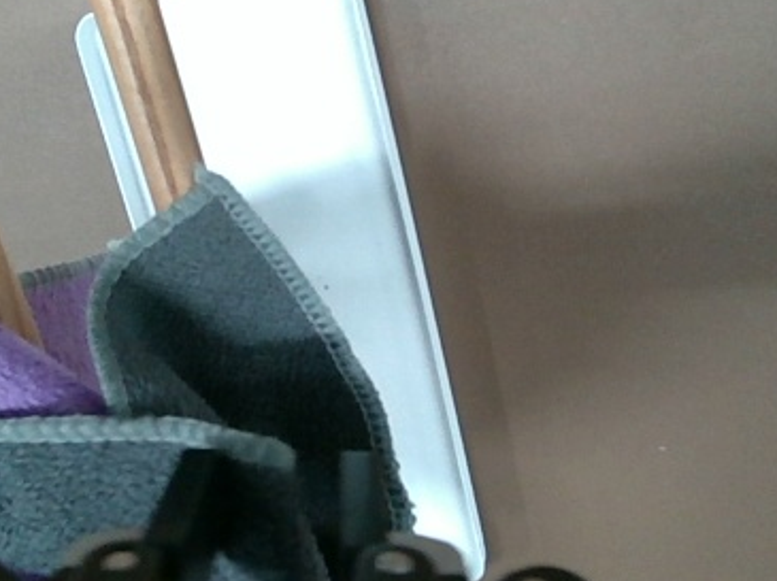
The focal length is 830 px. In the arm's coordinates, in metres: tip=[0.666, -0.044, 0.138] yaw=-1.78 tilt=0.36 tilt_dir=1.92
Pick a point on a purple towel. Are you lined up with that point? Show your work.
Purple towel: pixel (218, 341)
Spot straight below the gripper: (276, 531)
Error right in the picture ≈ -0.021 m
Error up in the picture ≈ 0.030 m
Picture right, in the arm's axes = (cos(yaw), sin(yaw)) = (cos(-1.78), sin(-1.78)) = (-0.208, -0.978)
Picture up, in the arm's axes = (-sin(yaw), cos(yaw)) = (0.978, -0.208)
Move = error right × picture right + error up × picture up = -0.021 × (-0.208, -0.978) + 0.030 × (0.978, -0.208) = (0.034, 0.014) m
New position = tip + move = (0.666, -0.044) + (0.034, 0.014) = (0.700, -0.030) m
Length of the move = √(0.034² + 0.014²) = 0.037 m
Lined up (within 0.02 m)? 0.037 ≥ 0.02, so no
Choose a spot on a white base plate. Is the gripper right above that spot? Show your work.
White base plate: pixel (303, 126)
Spot straight below the gripper: (276, 531)
Error right in the picture ≈ -0.040 m, after correcting for the viewing angle (in raw pixels, the point is right of the landing spot)
Error up in the picture ≈ 0.058 m
Picture right, in the arm's axes = (cos(yaw), sin(yaw)) = (cos(-1.78), sin(-1.78)) = (-0.208, -0.978)
Picture up, in the arm's axes = (-sin(yaw), cos(yaw)) = (0.978, -0.208)
Move = error right × picture right + error up × picture up = -0.040 × (-0.208, -0.978) + 0.058 × (0.978, -0.208) = (0.065, 0.027) m
New position = tip + move = (0.666, -0.044) + (0.065, 0.027) = (0.731, -0.017) m
Length of the move = √(0.065² + 0.027²) = 0.070 m
Lined up (within 0.02 m)? 0.070 ≥ 0.02, so no
